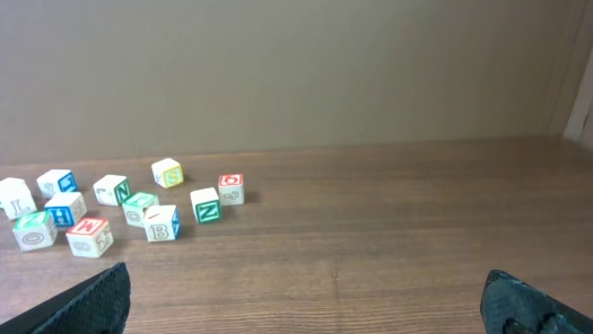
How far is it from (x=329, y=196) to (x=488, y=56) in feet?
1.188

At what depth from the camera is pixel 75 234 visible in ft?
1.289

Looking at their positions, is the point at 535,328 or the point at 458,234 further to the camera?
the point at 458,234

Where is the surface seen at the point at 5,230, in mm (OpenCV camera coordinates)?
(-351, 77, 450)

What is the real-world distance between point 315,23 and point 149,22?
0.244m

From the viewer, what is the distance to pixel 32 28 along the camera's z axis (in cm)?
52.5

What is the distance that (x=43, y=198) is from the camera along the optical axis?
0.514 meters

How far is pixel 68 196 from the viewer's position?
1.497ft

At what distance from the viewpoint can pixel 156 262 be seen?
39.0 centimetres

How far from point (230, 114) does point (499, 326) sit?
0.555 metres

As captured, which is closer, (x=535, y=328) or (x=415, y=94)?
(x=535, y=328)

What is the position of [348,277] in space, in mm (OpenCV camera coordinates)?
(51, 107, 361)

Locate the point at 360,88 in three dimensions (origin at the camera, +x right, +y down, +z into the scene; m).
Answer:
(0.107, -0.130, 0.598)

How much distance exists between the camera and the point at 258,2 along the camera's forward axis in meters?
0.529

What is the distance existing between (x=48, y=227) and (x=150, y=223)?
11.7cm

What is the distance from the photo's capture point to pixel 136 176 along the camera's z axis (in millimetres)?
565

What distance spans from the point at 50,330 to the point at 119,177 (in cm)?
46.8

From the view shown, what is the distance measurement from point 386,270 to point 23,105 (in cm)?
59.2

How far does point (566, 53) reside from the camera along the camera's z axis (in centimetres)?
58.9

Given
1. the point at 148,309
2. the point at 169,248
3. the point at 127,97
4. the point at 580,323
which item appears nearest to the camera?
the point at 580,323

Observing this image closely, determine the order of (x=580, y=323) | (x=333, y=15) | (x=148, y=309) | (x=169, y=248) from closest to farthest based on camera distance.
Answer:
(x=580, y=323) < (x=148, y=309) < (x=169, y=248) < (x=333, y=15)

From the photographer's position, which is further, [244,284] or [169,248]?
[169,248]

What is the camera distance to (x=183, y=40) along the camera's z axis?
21.47 inches
